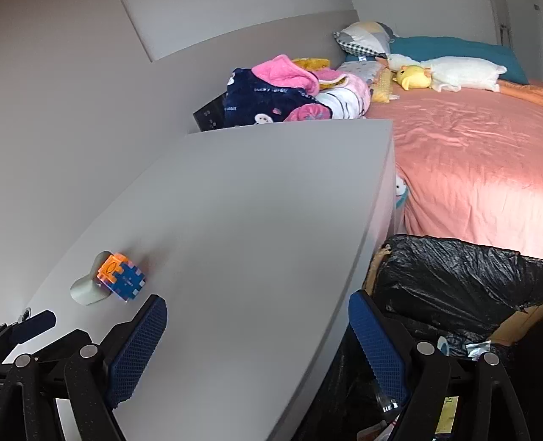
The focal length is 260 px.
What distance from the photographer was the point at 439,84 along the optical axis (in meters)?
1.05

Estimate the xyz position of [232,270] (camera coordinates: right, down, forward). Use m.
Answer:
(-0.038, 0.048, 0.250)

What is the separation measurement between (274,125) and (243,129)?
7.5 cm

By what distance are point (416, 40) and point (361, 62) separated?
0.50m

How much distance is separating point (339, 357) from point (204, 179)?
32.1 cm

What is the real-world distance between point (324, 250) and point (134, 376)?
0.19m

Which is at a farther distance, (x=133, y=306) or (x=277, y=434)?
(x=133, y=306)

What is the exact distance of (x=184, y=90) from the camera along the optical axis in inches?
23.50

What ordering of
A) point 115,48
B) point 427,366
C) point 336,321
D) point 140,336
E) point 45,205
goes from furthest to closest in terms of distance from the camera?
1. point 115,48
2. point 45,205
3. point 336,321
4. point 140,336
5. point 427,366

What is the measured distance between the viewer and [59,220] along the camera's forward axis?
0.39 meters

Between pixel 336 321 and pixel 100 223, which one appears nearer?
pixel 336 321

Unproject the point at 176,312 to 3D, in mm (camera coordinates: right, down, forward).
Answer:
(-92, 89, 230)

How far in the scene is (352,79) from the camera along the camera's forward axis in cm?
86.1

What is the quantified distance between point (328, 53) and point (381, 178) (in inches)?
58.01

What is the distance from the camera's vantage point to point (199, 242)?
0.29 metres

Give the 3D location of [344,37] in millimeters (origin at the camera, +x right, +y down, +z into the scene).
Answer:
(513, -1249, 1405)

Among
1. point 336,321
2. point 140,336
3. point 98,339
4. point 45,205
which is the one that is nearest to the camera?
point 140,336

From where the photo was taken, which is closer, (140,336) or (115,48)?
(140,336)

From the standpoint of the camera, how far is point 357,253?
0.737ft

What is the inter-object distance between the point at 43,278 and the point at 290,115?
0.64 m

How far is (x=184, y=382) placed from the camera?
17.3 centimetres

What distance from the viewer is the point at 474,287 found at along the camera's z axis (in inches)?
10.55

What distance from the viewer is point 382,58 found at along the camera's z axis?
53.71 inches
